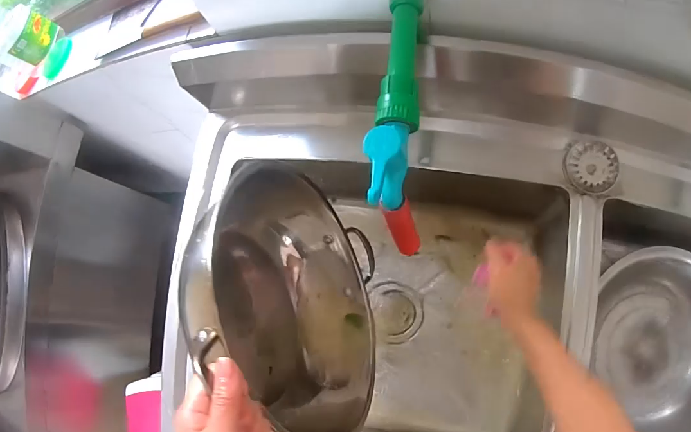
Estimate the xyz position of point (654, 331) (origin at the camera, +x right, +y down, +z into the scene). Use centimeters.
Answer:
(57.1, 18.8, 54.3)

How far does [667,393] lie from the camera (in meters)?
0.492

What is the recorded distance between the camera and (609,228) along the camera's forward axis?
600 millimetres

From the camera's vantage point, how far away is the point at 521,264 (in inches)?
16.30

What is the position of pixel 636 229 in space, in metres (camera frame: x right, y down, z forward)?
(0.520, 0.000, 0.573)

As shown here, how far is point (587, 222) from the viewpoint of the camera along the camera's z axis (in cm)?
45.8

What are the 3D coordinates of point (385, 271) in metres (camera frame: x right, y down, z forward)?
(0.072, 0.100, 0.702)

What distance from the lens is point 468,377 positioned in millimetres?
613

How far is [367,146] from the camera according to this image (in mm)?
296

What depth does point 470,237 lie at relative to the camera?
67.8 cm

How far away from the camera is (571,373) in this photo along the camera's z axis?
0.327 m

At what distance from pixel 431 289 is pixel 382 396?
0.707 ft

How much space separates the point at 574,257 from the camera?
0.454 meters
